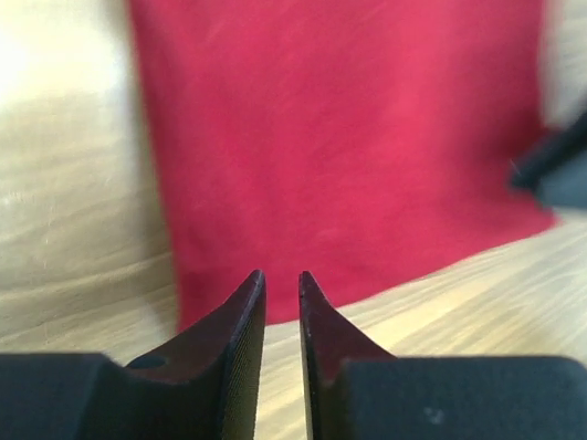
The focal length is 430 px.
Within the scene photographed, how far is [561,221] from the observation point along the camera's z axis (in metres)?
0.33

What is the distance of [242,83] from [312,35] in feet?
0.13

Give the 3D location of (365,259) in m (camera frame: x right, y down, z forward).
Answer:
(0.037, 0.021, 0.225)

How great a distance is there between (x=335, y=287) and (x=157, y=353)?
0.483ft

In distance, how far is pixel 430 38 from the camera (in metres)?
0.22

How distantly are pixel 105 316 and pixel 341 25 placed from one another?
0.16 meters

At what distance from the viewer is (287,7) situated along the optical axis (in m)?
0.18

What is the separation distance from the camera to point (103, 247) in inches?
6.33

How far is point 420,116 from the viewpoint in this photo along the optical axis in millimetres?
227

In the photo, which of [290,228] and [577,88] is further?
[577,88]

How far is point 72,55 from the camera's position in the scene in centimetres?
14.6

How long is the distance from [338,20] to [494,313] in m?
0.23

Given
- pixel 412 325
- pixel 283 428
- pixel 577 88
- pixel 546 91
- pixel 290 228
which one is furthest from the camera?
pixel 577 88

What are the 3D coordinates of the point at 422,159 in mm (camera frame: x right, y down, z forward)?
(70, -32, 233)

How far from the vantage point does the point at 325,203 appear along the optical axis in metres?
0.21

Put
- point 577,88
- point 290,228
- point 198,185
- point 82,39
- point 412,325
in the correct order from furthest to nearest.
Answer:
point 577,88 → point 412,325 → point 290,228 → point 198,185 → point 82,39

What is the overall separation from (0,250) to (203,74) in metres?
0.09

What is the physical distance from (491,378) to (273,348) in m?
0.18

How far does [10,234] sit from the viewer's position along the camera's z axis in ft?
0.47

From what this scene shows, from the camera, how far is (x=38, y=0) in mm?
138

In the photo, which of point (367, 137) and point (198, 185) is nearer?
point (198, 185)

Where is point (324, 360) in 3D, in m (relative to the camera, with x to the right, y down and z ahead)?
(0.005, 0.025, 0.075)
